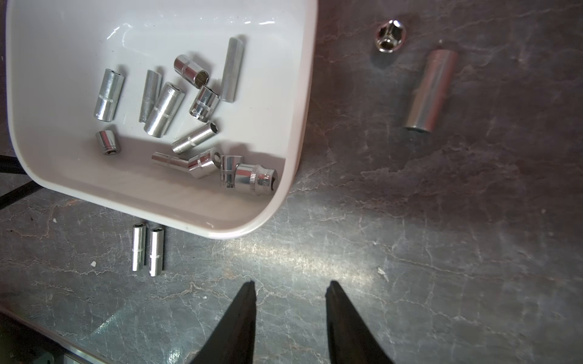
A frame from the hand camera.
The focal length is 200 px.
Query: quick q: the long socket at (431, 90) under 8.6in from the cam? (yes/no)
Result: Yes
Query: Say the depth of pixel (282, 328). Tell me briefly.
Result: From the lens, pixel (282, 328) is about 7.6in away.
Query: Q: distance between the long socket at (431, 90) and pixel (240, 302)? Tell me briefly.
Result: The 3D distance between the long socket at (431, 90) and pixel (240, 302) comes to 6.1in.
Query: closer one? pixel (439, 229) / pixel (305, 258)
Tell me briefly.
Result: Of pixel (305, 258) and pixel (439, 229), the one nearer the lens is pixel (439, 229).
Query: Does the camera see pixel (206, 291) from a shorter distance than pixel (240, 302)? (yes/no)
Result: No
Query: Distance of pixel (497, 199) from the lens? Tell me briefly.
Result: Relative to the camera, pixel (497, 199) sits at a depth of 5.5in.
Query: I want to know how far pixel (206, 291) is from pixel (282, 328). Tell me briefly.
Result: The estimated distance from pixel (282, 328) to pixel (206, 291) is 3.3in.
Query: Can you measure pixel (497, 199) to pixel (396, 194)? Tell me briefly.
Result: Pixel (497, 199) and pixel (396, 194) are 2.5in apart.
